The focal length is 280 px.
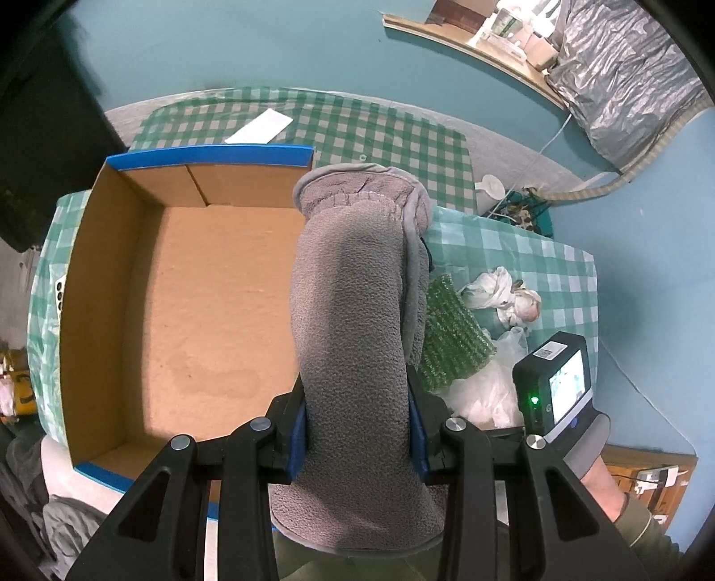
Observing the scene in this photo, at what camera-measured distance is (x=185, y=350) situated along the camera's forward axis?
250 mm

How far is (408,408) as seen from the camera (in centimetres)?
8.9

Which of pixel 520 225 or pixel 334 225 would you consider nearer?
pixel 334 225

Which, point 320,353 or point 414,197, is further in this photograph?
point 414,197

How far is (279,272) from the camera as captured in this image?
28.5 cm

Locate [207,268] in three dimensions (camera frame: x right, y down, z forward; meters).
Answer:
(-0.163, -0.036, 0.269)

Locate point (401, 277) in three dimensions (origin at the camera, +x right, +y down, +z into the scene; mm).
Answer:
(21, -11, 123)

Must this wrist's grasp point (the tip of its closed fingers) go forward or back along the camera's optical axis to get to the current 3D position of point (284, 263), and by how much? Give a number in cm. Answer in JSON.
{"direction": "forward", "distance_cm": 15.7}

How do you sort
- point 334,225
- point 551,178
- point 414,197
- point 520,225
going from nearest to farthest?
point 334,225, point 414,197, point 551,178, point 520,225

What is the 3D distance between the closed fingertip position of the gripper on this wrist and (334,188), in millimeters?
94

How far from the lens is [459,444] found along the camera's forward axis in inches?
2.54

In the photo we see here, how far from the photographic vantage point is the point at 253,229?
286mm

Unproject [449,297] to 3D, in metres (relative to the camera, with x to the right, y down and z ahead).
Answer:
(0.094, -0.004, 0.264)

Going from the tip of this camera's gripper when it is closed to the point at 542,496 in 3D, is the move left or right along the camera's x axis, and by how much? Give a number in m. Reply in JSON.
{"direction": "right", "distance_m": 0.044}

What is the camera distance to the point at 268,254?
11.24 inches

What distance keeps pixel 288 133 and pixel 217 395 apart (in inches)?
28.47

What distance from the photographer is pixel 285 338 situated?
275 millimetres

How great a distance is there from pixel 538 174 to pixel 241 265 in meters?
1.29

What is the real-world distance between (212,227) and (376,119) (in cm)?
71.9

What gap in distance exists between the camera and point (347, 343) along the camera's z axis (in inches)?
3.68

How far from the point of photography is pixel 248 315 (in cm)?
27.1

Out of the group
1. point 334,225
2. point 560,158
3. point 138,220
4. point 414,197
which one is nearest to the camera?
point 334,225

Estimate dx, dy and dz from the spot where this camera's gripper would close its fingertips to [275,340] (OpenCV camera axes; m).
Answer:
(-0.083, 0.006, 0.142)

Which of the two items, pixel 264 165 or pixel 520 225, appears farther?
pixel 520 225

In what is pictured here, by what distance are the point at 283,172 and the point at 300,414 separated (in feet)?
0.70

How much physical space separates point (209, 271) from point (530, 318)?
0.40 metres

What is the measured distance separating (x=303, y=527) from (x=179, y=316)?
260 mm
